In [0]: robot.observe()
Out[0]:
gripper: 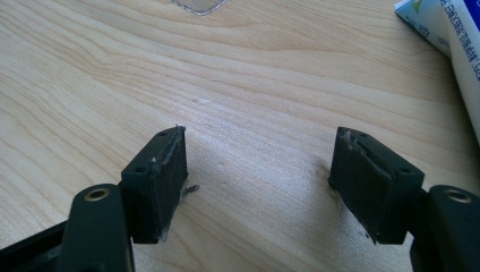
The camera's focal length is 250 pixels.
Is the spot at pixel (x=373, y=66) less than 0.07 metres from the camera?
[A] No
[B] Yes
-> [A] No
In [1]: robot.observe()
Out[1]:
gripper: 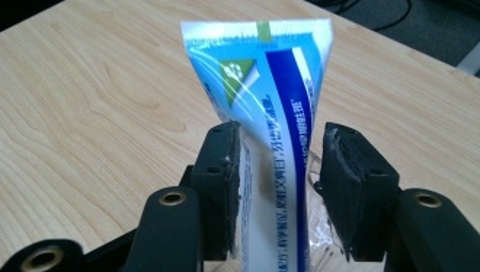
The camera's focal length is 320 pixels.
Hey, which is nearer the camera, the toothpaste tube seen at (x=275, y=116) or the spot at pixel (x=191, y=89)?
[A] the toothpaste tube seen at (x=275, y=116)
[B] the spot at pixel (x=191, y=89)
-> [A] the toothpaste tube seen at (x=275, y=116)
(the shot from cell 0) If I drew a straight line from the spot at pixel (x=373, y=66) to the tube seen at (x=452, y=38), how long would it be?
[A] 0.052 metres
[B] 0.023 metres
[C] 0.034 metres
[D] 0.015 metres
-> [C] 0.034 metres
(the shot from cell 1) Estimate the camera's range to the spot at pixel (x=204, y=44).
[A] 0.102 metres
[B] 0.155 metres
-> [A] 0.102 metres
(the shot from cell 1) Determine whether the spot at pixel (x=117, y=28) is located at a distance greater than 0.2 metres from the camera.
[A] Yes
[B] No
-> [A] Yes
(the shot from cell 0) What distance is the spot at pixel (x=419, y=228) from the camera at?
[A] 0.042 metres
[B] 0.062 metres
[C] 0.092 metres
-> [B] 0.062 metres
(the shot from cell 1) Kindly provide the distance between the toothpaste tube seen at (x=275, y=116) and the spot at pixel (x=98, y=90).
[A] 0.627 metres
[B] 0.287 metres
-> [B] 0.287 metres
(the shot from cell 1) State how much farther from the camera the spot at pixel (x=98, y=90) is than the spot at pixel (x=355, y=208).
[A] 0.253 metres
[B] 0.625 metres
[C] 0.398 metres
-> [A] 0.253 metres
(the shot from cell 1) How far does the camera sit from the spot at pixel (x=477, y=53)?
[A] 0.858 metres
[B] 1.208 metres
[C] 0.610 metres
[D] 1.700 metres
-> [B] 1.208 metres
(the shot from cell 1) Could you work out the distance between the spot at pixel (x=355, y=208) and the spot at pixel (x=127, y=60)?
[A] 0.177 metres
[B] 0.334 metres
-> [B] 0.334 metres
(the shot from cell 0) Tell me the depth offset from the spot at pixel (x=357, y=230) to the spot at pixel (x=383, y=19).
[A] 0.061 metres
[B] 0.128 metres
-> [A] 0.061 metres
